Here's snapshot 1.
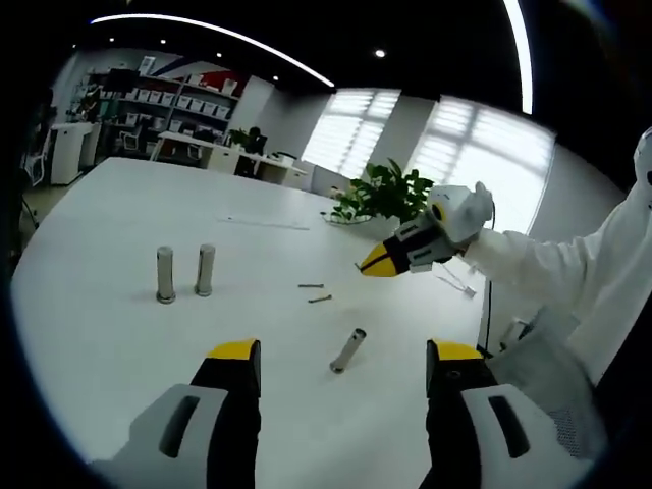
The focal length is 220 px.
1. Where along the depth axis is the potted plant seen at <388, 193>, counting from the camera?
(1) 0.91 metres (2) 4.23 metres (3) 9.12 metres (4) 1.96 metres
1
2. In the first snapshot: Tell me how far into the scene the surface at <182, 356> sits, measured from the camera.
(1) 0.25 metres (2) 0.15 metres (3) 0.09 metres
2
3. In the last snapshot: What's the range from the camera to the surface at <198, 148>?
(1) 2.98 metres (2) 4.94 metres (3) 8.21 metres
1
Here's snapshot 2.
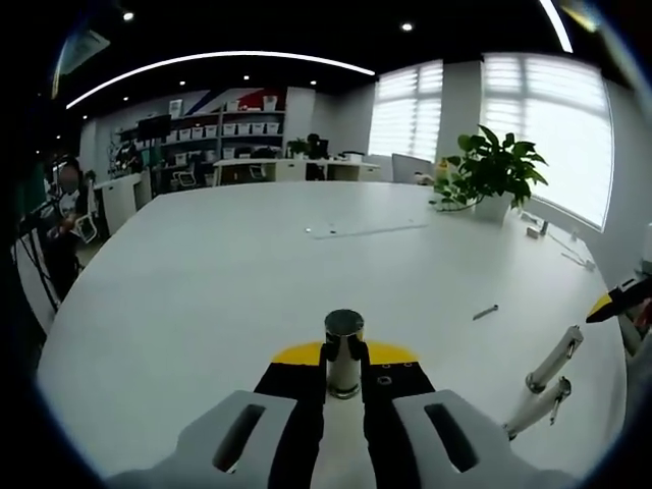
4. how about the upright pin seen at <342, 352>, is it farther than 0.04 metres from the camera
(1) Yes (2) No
1
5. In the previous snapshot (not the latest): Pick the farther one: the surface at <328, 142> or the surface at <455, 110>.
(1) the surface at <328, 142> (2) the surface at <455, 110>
1
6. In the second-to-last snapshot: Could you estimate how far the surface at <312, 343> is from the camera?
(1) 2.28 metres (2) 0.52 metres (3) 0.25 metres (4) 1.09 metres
3
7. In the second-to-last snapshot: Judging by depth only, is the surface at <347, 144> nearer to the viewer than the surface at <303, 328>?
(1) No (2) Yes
1
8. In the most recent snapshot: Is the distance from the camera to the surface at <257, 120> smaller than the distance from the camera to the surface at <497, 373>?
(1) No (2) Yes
1
